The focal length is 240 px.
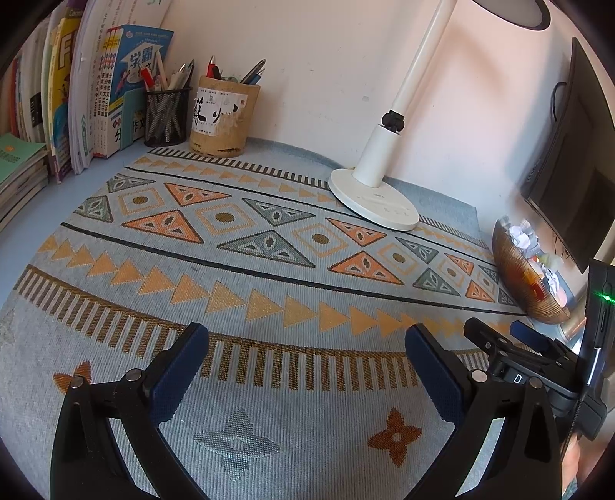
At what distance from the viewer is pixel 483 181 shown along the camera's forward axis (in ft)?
1.400

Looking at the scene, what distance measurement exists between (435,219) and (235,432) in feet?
1.531

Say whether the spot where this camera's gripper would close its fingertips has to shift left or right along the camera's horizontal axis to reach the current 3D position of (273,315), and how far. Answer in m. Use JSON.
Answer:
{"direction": "left", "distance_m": 0.022}

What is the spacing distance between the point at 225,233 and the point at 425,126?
41.1 cm

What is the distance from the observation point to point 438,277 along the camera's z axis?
0.268 meters

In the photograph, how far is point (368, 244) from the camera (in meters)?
0.267

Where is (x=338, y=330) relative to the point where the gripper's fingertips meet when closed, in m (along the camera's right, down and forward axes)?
(0.025, 0.020, 0.038)

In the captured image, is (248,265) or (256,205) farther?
(256,205)

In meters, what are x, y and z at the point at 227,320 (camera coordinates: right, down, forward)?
(-0.051, 0.043, 0.147)

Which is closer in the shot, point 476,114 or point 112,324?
point 112,324

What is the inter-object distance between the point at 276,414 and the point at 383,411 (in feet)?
0.235

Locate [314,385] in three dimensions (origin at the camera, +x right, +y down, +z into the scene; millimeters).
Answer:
(6, 80, 132)

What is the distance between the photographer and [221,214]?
0.741 feet

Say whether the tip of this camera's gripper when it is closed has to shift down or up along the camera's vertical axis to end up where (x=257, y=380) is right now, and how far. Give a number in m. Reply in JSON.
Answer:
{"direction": "down", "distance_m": 0.038}

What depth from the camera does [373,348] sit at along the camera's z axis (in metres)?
0.165

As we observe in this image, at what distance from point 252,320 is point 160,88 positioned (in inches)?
14.43

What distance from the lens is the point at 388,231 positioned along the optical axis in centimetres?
30.8

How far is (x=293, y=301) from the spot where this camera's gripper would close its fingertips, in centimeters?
4.6

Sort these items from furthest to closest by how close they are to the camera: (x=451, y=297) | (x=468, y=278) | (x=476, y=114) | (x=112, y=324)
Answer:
(x=476, y=114)
(x=468, y=278)
(x=451, y=297)
(x=112, y=324)

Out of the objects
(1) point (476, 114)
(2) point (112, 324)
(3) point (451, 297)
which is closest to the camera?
(2) point (112, 324)

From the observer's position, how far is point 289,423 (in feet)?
0.359

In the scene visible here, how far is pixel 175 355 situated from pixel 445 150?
1.744 ft

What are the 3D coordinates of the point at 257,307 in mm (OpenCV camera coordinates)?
(-34, 36, 163)

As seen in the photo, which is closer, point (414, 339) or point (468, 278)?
point (414, 339)

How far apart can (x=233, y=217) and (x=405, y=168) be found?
0.368 meters

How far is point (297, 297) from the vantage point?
0.591 feet

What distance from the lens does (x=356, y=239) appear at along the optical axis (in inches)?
10.53
